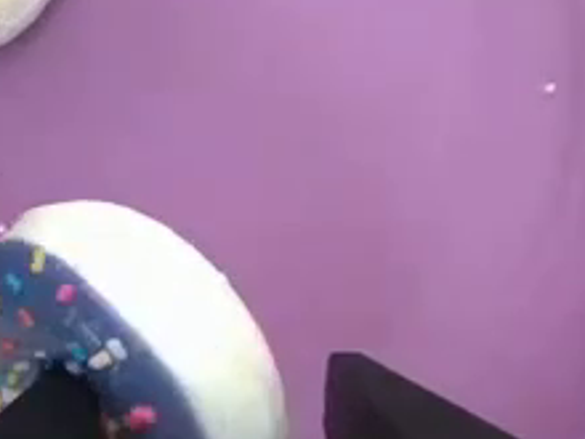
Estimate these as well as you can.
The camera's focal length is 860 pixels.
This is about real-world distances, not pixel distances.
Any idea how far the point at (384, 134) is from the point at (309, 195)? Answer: 1.6 centimetres.
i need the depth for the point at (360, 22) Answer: 15.2 centimetres.
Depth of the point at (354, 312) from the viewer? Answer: 14.7 centimetres.
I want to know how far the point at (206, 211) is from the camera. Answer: 15.2 centimetres.
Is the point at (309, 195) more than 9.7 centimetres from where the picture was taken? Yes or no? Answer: Yes.
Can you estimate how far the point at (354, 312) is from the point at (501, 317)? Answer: 2.3 centimetres.
